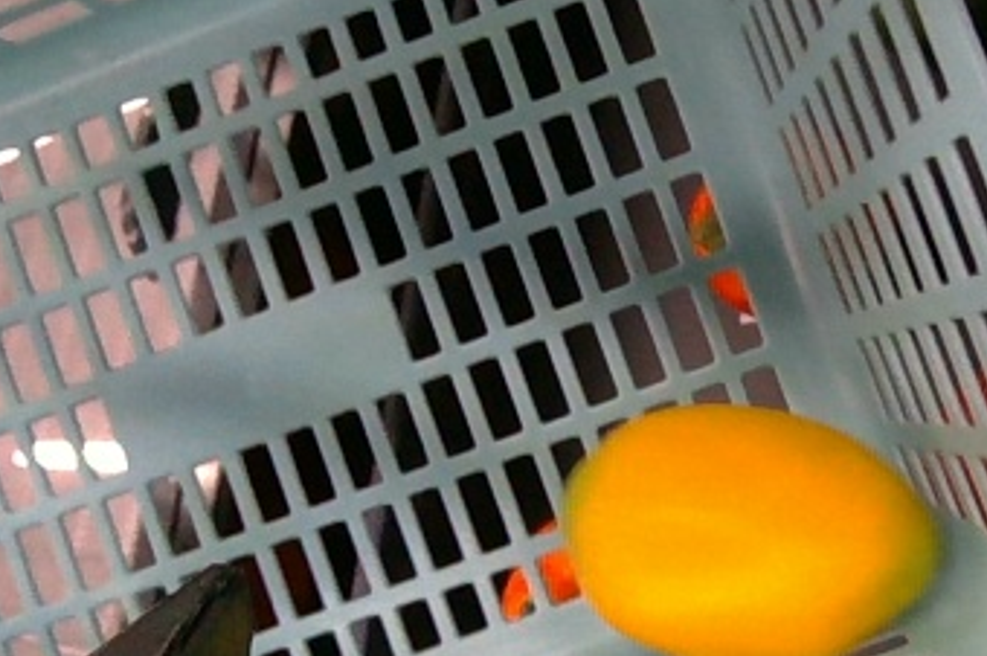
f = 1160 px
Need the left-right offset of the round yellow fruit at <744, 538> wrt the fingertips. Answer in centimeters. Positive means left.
-1.4
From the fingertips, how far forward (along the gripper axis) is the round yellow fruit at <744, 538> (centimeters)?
13.1
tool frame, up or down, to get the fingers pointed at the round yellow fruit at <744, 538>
down
